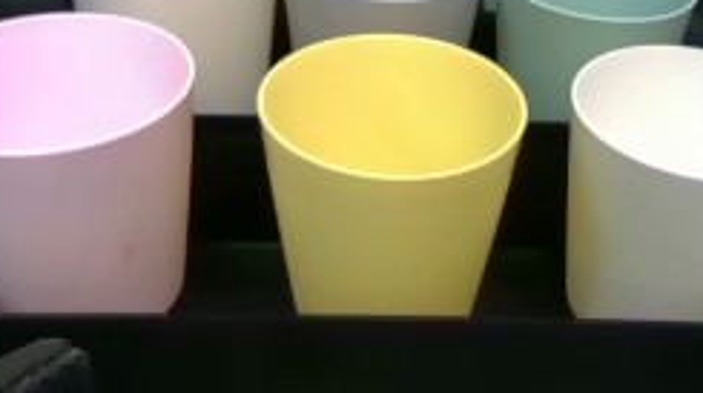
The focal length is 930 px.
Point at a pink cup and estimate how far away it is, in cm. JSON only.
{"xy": [53, 159], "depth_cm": 24.0}
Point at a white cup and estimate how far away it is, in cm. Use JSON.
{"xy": [695, 190], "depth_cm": 26.4}
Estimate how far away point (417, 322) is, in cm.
26.7
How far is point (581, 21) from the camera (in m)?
0.35
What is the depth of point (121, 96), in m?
0.31
